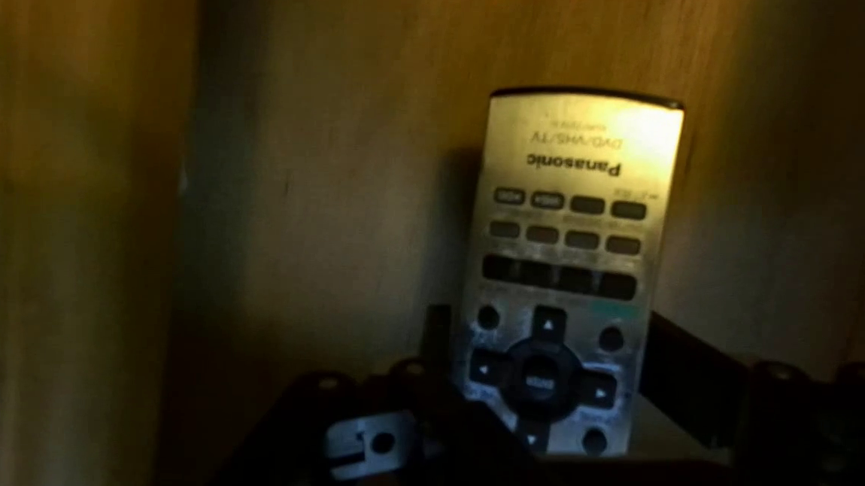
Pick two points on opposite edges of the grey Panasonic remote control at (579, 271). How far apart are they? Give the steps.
True size ~ 4.4 cm
Edge pixels: (469, 255), (653, 283)
Size in the image = sqrt((653 - 469)**2 + (283 - 255)**2) = 186 px
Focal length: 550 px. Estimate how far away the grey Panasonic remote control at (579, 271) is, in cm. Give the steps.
Distance = focal length * true size / size in the image = 550 * 4.4 / 186 = 13.0 cm
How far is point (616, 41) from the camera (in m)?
0.179
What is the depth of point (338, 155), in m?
0.207
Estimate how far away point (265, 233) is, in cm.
21.8
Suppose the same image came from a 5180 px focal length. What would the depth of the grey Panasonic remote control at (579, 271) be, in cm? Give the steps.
Distance = focal length * true size / size in the image = 5180 * 4.4 / 186 = 122.5 cm
